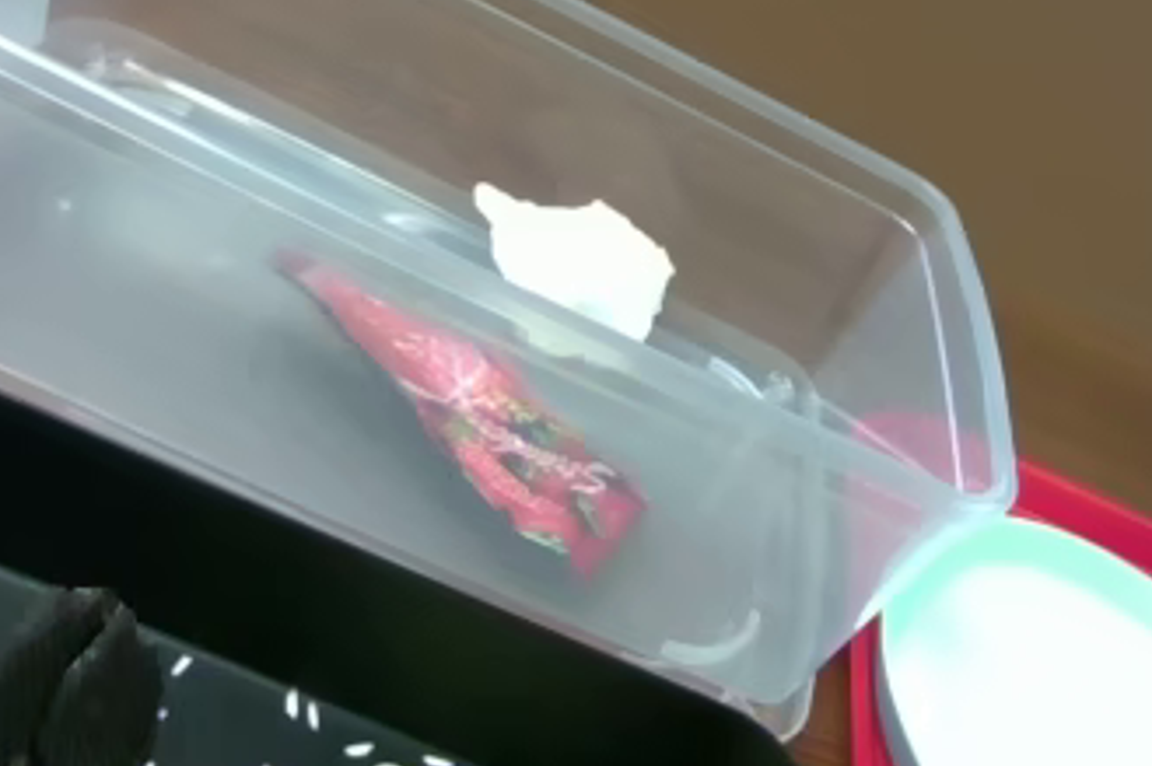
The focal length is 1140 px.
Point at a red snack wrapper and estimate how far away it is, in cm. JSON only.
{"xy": [544, 484], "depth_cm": 28.2}
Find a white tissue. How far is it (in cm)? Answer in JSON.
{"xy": [576, 257], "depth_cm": 37.7}
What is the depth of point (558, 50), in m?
0.403
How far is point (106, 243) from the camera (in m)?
0.259
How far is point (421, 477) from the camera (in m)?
0.280
